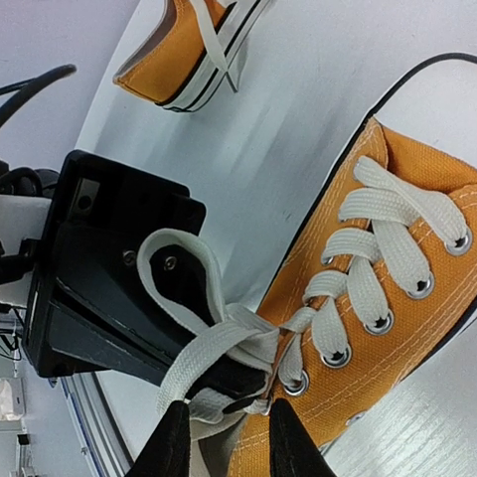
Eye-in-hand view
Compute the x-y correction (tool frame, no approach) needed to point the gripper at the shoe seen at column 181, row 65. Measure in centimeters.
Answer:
Left: 3.9 centimetres and up: 10.1 centimetres.
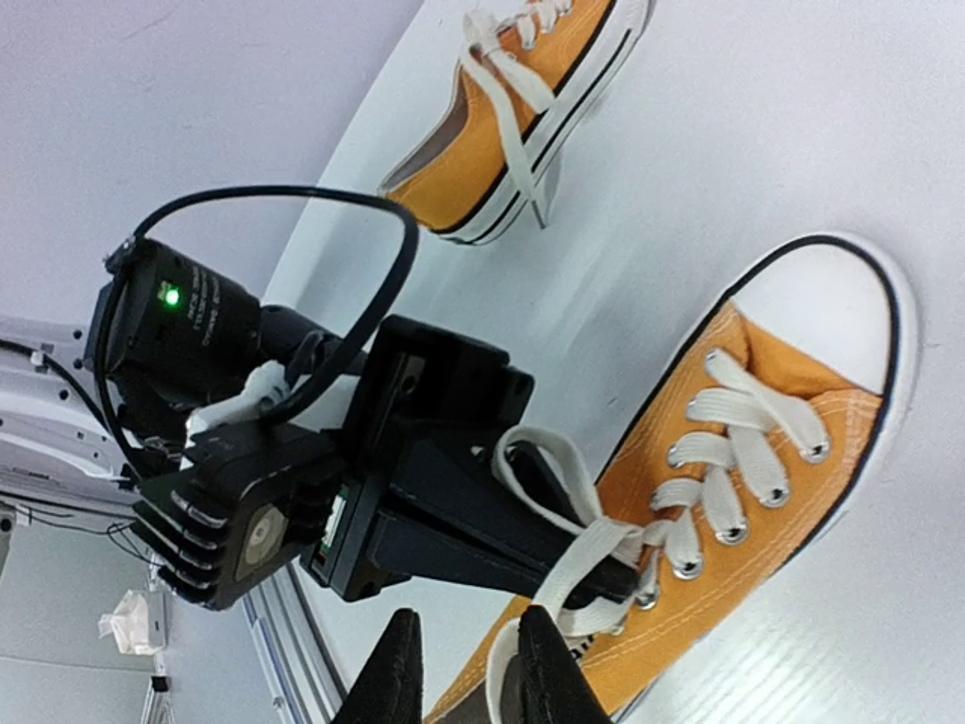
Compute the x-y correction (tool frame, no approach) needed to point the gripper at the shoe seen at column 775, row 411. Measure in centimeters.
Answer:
Right: 8.5 centimetres and up: 1.7 centimetres.
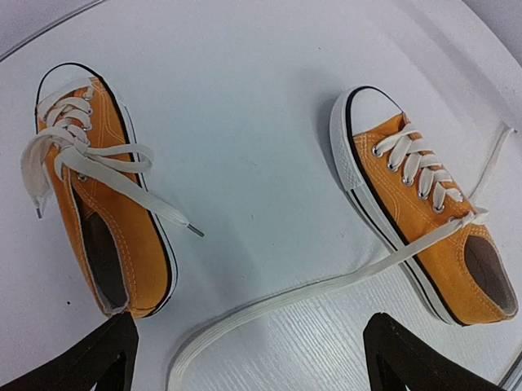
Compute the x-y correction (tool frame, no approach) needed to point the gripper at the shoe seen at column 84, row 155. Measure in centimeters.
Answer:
Left: 11.2 centimetres and up: 4.0 centimetres.
